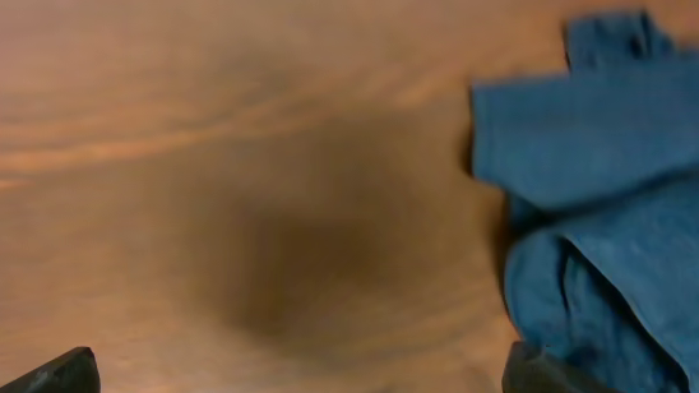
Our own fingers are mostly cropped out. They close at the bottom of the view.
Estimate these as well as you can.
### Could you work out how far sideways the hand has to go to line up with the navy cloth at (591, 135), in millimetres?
right by 181

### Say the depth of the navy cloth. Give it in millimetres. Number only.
254

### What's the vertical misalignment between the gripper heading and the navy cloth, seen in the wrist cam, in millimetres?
up by 18

